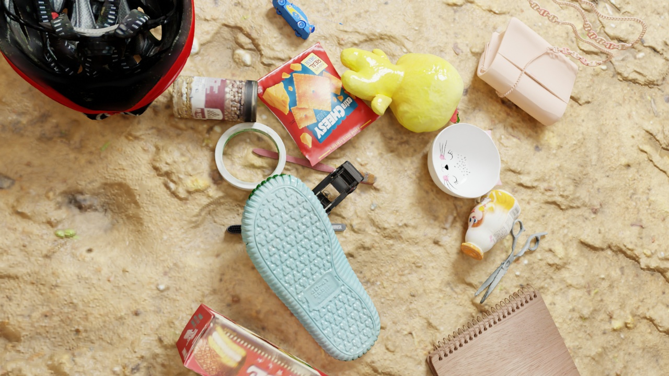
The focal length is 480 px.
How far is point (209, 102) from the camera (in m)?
0.605
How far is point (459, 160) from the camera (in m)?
0.706
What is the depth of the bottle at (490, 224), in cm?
71.9
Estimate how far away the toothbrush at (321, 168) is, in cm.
68.5
